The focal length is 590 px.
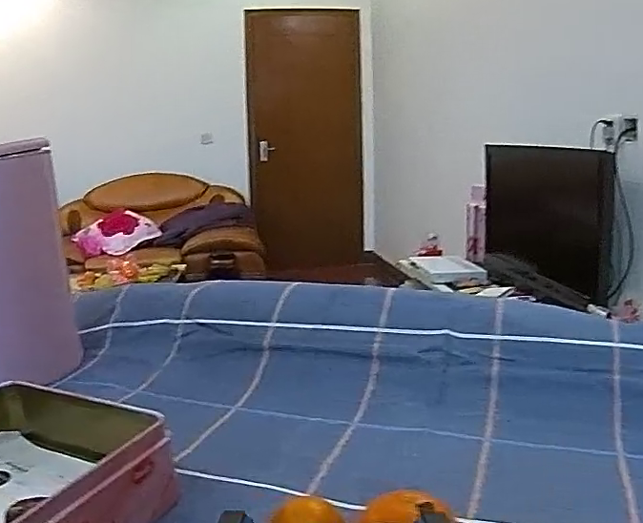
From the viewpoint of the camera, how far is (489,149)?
2144 millimetres

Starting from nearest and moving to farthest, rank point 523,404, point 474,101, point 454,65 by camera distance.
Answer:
point 523,404, point 474,101, point 454,65

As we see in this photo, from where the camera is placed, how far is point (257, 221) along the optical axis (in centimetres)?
449.4

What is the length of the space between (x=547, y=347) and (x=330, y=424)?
16.4 centimetres

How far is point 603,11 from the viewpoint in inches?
62.84

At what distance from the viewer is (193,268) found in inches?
128.79

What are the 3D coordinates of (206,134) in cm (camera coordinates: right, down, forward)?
(-85.4, -98.0, 431.4)

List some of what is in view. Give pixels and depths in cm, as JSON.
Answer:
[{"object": "tin", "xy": [93, 512], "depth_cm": 23.5}]

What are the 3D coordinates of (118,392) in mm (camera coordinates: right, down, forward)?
(-162, 100, 440)

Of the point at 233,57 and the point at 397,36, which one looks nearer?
the point at 397,36

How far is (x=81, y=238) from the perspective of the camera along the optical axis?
346.1 cm

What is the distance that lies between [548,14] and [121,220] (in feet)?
8.895

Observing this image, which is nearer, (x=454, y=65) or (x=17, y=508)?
(x=17, y=508)

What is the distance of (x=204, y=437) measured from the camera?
367 millimetres

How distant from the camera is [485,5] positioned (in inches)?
95.47

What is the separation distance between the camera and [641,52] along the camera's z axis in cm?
144.8

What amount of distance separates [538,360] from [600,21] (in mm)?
1676

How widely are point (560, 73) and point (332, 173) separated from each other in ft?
9.066
